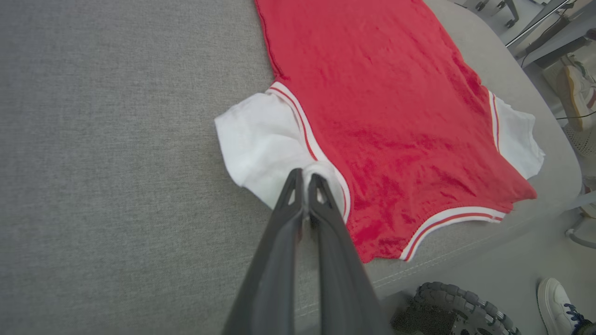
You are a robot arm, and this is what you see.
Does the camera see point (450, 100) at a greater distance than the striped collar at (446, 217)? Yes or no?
Yes.
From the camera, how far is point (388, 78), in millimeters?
Around 267 millimeters.
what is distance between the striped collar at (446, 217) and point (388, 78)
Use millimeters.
Around 166 millimeters.
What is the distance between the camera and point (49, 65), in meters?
Around 0.152 meters.
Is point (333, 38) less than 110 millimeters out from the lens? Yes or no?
No.
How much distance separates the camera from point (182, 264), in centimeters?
Around 14.6 centimeters.
